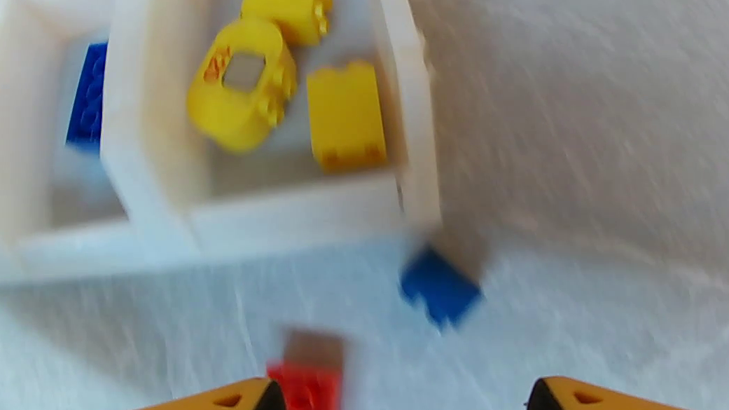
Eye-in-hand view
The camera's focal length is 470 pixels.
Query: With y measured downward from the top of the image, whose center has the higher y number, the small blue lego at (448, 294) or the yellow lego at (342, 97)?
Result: the small blue lego
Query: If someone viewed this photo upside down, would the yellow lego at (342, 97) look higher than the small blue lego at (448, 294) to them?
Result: no
